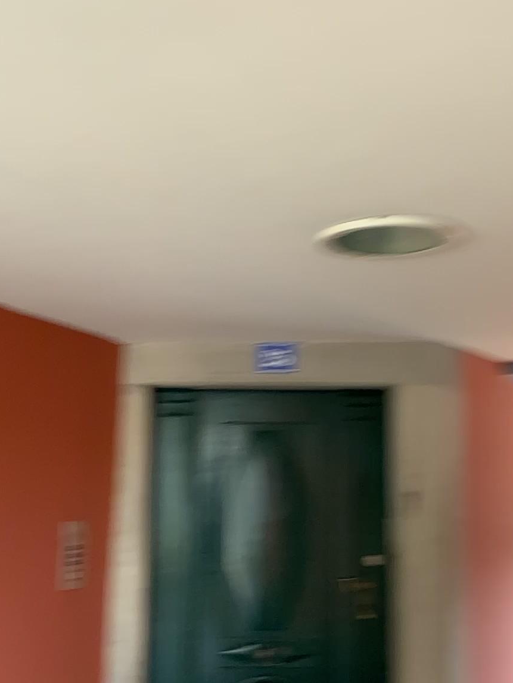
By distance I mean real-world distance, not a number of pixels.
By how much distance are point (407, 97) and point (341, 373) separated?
2.71 meters

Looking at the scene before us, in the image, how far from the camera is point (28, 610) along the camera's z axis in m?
3.53

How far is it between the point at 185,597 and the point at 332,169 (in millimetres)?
2729

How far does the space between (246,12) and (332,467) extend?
316 centimetres

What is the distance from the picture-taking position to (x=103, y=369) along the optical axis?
13.4 feet

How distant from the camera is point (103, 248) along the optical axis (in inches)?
106

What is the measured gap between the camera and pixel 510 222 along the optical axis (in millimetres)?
2484

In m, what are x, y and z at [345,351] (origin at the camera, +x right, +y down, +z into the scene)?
(0.39, 0.05, 4.22)

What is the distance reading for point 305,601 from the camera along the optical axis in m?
4.30

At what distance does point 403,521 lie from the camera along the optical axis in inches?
164

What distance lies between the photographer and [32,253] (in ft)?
8.99

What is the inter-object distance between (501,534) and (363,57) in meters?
3.57

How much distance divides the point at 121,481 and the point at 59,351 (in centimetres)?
73

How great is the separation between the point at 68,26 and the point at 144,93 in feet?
0.86

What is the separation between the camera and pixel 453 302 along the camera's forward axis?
3.45 meters

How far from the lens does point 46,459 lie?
145 inches

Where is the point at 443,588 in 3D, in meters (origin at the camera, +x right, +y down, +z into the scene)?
(0.81, 1.07, 4.13)

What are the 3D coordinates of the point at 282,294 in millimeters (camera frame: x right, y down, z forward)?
(90, -162, 3278)
